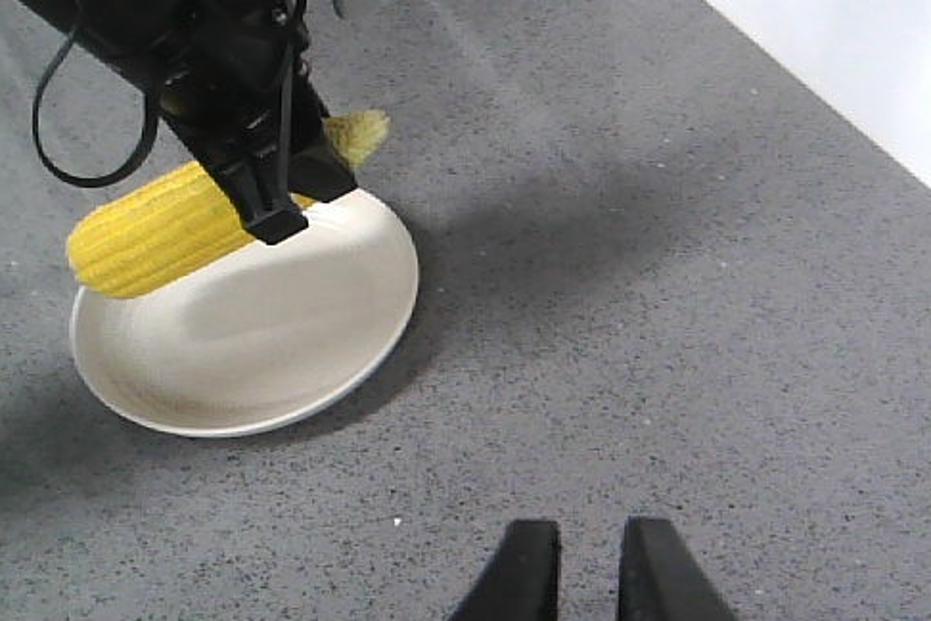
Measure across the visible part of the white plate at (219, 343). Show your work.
Physical size ≈ 18.2 cm
Endpoints: (91, 389), (415, 273)
Size in pixels = √((415 - 91)² + (389 - 273)²) = 344 px
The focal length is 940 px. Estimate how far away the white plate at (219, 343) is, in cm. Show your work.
Depth = focal length · physical size / size in pixels = 940 · 18.2 / 344 = 49.7 cm
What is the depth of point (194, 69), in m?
0.381
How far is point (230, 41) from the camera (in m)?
0.384
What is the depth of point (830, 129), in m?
0.673
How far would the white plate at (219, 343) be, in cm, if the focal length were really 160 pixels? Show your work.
Depth = focal length · physical size / size in pixels = 160 · 18.2 / 344 = 8.5 cm
